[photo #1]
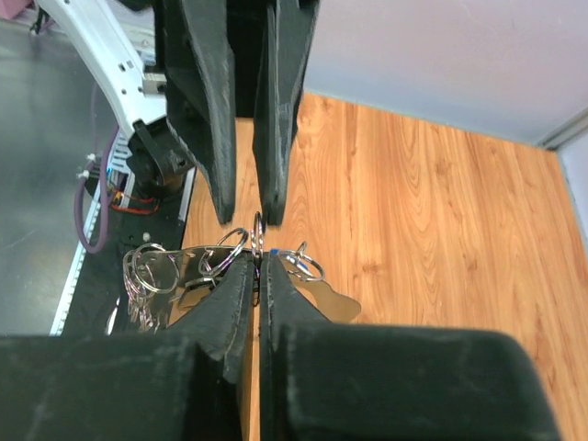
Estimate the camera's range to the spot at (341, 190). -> Maybe 653 millimeters.
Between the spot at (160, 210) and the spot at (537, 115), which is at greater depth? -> That's the spot at (537, 115).
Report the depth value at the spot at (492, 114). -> Its depth is about 834 millimeters.
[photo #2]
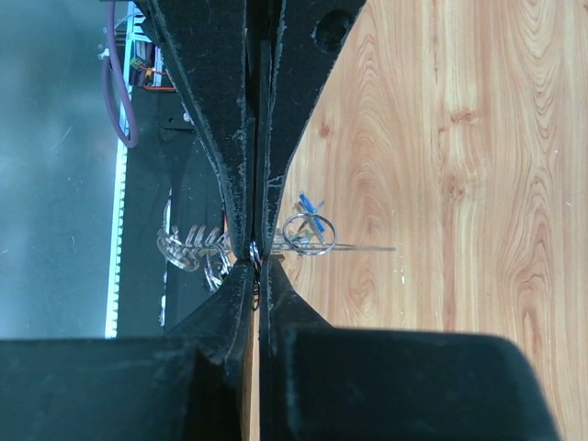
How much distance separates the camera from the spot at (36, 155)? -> That's 444 millimeters.
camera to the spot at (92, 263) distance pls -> Estimated at 440 millimeters.
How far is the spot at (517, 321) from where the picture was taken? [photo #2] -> I'd estimate 481 millimeters.
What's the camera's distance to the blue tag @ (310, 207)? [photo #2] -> Somewhere near 469 millimeters.
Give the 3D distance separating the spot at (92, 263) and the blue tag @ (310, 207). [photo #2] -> Somewhere around 264 millimeters.
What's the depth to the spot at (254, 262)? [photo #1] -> About 135 millimeters from the camera.
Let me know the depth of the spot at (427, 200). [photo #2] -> 483 millimeters, roughly.
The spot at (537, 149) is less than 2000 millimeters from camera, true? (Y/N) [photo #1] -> Y
